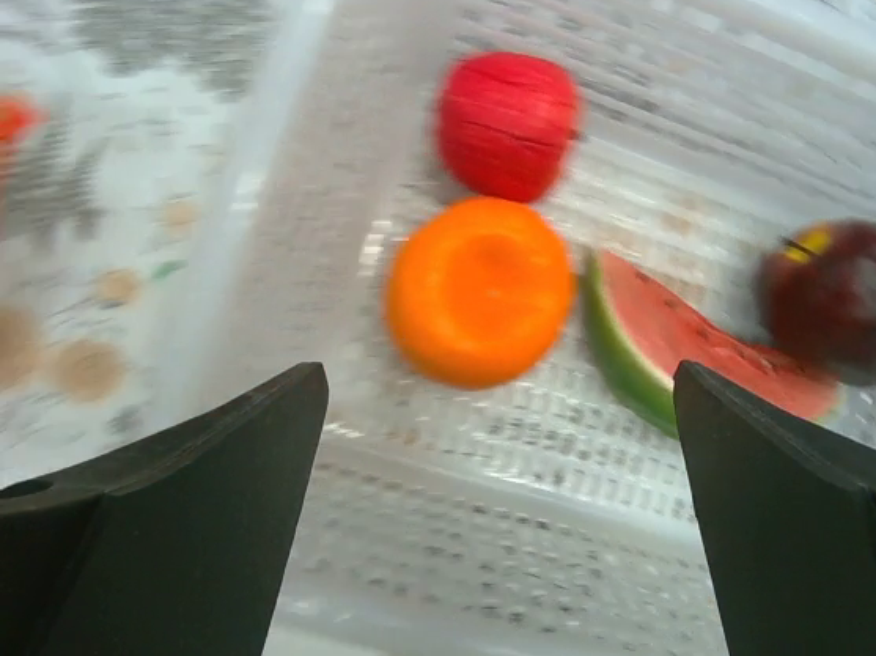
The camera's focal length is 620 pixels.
[request] Which object is farther from the gripper's fingertips in 3D space, the dark apple or the food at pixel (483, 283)?
[reply] dark apple
[request] Which direction, right or left, gets the basket at pixel (508, 526) over to the dark apple?
[reply] right
